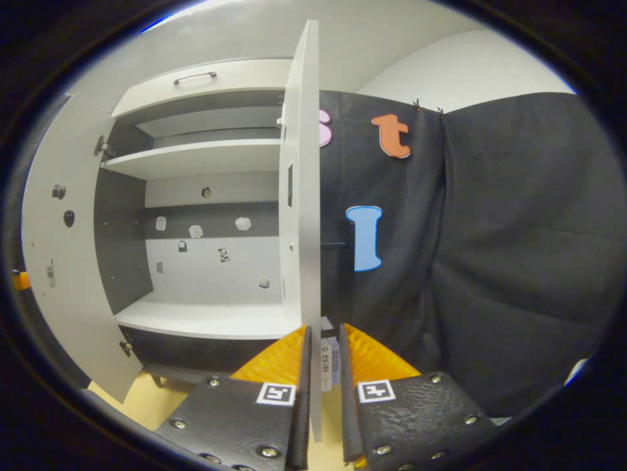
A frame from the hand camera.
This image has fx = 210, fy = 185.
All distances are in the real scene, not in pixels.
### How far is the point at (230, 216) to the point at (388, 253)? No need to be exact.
38cm.

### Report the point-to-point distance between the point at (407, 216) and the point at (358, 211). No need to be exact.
13cm.

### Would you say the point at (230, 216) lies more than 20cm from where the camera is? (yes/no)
Yes.

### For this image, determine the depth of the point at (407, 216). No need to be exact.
50cm.

